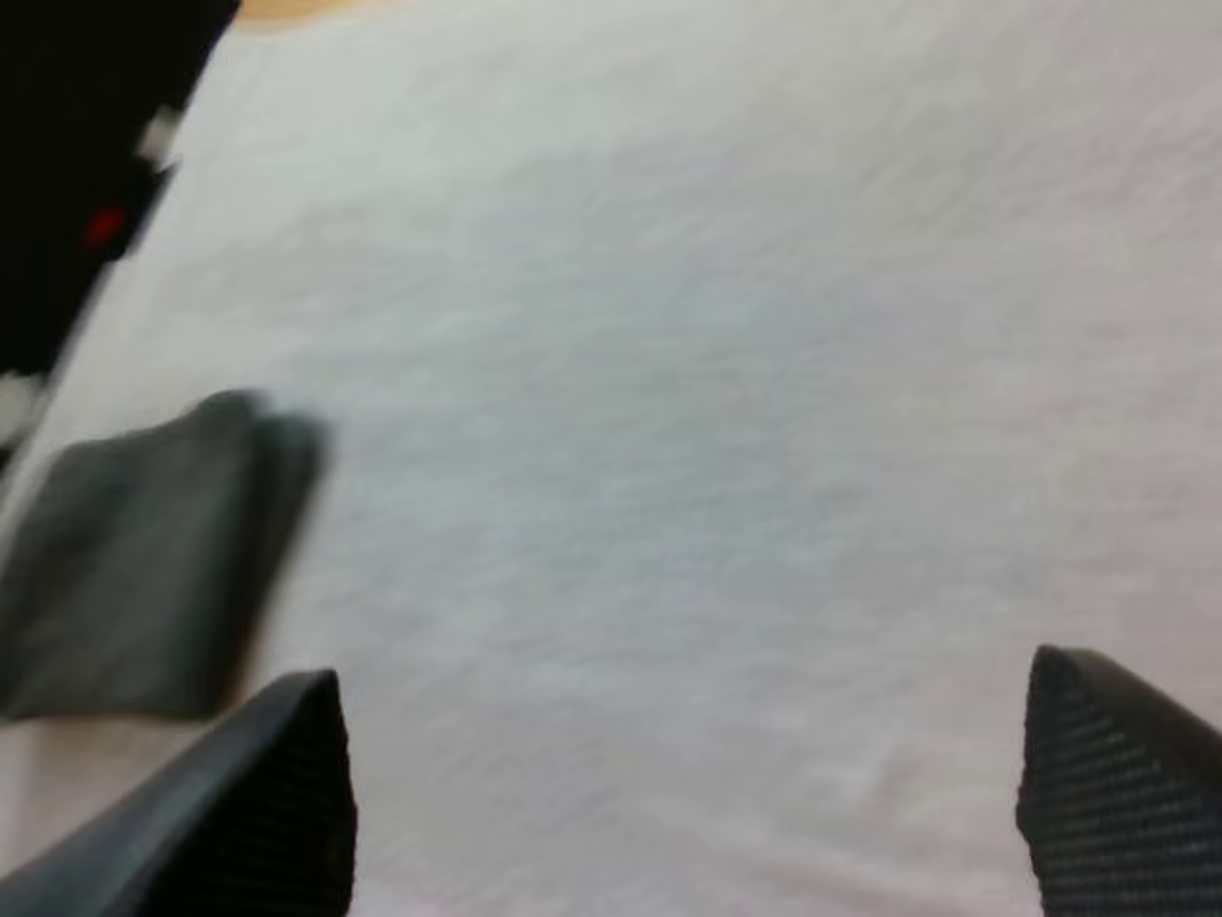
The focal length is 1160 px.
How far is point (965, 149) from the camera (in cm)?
46.6
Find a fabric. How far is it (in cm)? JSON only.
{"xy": [155, 533], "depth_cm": 57.2}
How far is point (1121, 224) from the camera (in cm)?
42.0
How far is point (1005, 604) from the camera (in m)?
0.384
